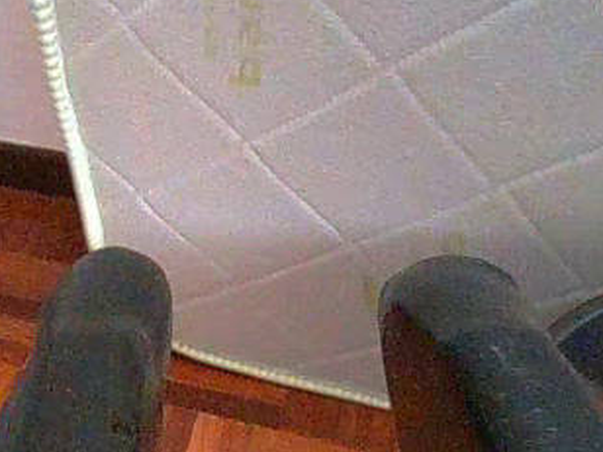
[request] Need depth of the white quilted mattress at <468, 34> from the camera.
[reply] 414 millimetres
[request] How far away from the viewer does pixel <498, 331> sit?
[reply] 79 millimetres
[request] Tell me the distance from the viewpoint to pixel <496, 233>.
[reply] 516 millimetres
